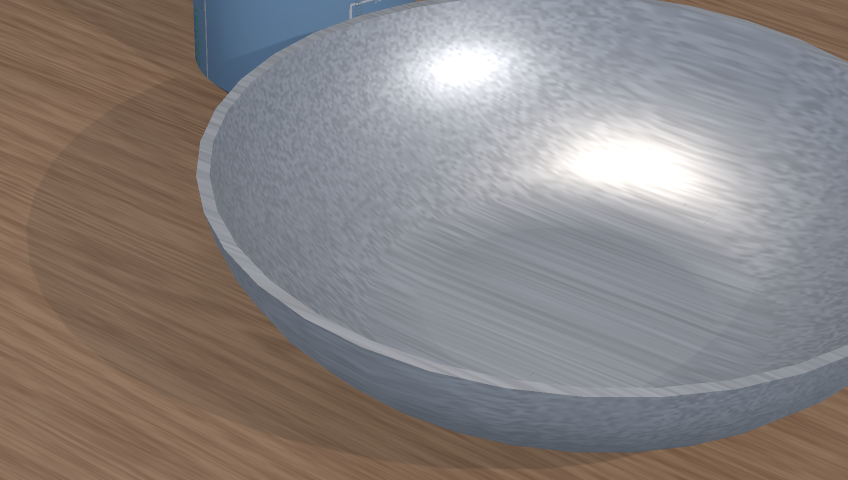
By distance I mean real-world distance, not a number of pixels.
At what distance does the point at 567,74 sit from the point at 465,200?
4.7cm

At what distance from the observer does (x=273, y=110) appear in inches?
19.80

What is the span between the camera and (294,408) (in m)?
0.461

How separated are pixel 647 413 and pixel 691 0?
267 mm

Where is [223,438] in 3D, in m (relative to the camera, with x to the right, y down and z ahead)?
(-0.045, 0.044, 0.452)

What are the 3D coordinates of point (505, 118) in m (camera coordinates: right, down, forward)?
(0.022, -0.032, 0.539)

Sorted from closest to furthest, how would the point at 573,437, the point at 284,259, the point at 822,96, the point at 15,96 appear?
the point at 573,437
the point at 284,259
the point at 822,96
the point at 15,96

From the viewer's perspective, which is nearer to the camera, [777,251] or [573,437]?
[573,437]

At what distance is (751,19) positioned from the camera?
63.0 cm

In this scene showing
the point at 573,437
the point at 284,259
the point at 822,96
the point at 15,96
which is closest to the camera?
the point at 573,437

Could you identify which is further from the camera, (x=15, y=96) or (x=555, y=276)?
(x=15, y=96)

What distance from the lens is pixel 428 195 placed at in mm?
523

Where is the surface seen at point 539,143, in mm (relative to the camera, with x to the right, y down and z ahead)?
(31, -26, 537)

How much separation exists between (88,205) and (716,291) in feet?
0.538

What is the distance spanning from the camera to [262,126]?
498 millimetres

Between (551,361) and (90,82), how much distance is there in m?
0.184

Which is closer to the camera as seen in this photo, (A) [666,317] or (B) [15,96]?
(A) [666,317]

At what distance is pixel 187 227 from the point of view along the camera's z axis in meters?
0.523

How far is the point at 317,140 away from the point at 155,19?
0.412ft

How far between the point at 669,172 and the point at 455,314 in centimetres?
8.0

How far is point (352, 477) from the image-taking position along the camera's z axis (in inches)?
17.40

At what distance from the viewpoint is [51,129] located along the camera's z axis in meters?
0.562

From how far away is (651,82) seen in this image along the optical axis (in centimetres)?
53.9
